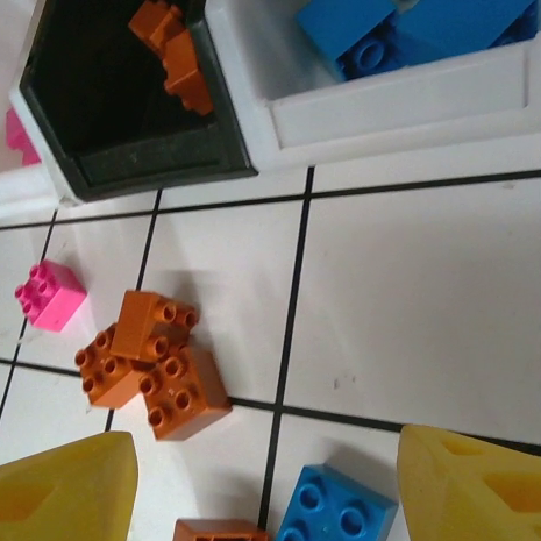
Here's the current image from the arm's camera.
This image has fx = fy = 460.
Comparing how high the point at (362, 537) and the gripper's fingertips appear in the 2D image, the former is lower.
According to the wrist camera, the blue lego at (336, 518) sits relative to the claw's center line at 68mm down.
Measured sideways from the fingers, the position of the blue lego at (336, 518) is 26mm right.
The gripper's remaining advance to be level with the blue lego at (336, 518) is 35mm.
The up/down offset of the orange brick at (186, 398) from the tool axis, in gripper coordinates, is 61mm down.
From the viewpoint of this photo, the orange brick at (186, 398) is 200mm away.
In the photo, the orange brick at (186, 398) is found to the left of the gripper.
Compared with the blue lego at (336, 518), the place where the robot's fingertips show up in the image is higher.
